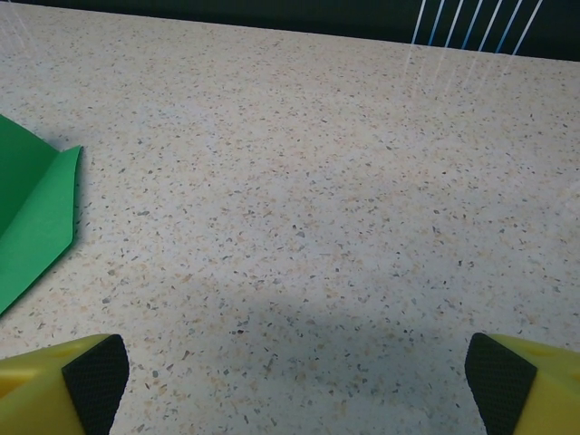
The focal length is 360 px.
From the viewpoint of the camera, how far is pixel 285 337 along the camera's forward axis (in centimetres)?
17.8

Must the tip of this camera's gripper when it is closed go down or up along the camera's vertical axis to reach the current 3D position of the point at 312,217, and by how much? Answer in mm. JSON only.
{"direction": "up", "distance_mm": 37}

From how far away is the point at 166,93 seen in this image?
1.030 ft

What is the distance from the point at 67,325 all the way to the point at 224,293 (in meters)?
0.080

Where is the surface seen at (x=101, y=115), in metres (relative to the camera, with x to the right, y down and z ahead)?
(-0.158, -0.088, 0.293)

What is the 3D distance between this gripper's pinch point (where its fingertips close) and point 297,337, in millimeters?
88

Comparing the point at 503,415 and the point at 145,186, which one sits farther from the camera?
the point at 145,186

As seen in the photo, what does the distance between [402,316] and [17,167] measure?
25.5cm

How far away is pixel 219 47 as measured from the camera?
372 millimetres

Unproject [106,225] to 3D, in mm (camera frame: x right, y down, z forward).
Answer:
(-116, 3, 220)

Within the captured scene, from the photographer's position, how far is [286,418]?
15.5 cm

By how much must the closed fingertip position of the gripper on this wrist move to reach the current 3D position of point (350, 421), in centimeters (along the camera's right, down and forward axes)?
(2.4, 5.3, 6.1)

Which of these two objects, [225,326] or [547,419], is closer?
[547,419]

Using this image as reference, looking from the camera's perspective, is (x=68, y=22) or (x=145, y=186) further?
(x=68, y=22)

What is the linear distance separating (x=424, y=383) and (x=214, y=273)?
12.1 centimetres

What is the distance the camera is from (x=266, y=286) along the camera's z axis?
0.640 feet

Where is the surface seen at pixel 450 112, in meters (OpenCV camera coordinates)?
(0.137, -0.093, 0.303)

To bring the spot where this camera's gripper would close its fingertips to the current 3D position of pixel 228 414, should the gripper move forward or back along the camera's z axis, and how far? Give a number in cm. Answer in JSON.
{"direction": "forward", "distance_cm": 6.2}

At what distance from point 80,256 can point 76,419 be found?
155 mm

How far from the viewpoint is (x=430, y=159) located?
0.870 ft

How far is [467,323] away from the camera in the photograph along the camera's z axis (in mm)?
183

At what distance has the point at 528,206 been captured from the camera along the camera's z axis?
0.776 feet

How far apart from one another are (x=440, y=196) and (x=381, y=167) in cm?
4.6

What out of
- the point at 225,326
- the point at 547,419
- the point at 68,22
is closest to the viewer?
the point at 547,419

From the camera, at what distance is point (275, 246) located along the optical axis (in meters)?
0.213

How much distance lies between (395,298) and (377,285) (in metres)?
0.012

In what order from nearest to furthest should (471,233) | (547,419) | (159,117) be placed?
(547,419)
(471,233)
(159,117)
